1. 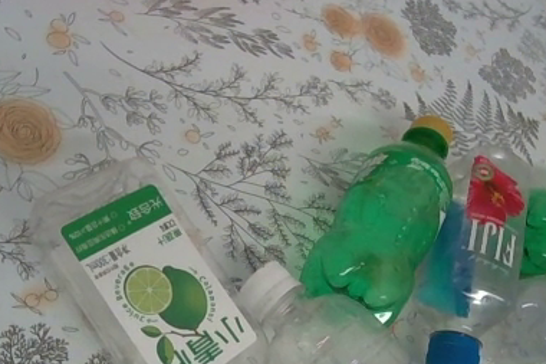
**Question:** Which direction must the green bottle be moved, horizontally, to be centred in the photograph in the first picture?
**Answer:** left

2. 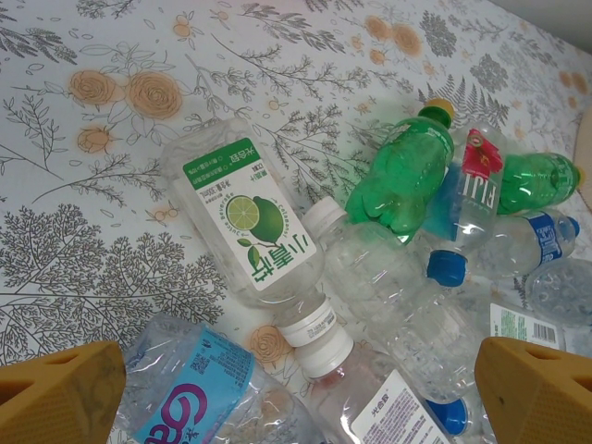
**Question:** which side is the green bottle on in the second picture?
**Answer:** right

